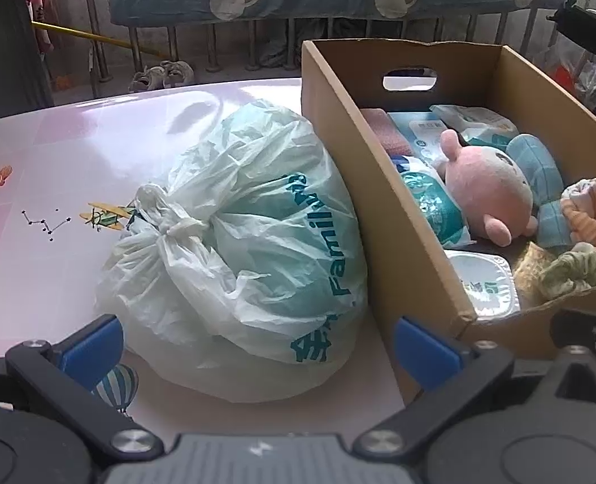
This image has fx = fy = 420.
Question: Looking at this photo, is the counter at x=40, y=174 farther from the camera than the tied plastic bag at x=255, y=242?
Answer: Yes

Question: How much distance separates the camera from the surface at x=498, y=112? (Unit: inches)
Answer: It's about 19.6 in away.

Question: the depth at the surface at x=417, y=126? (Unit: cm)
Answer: The surface at x=417, y=126 sits about 47.0 cm away.

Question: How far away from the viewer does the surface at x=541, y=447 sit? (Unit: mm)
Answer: 55 mm or so.

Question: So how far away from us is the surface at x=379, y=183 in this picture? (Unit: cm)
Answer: Looks like 26.4 cm.

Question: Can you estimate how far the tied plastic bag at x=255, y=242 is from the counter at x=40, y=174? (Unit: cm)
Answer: 34.1 cm

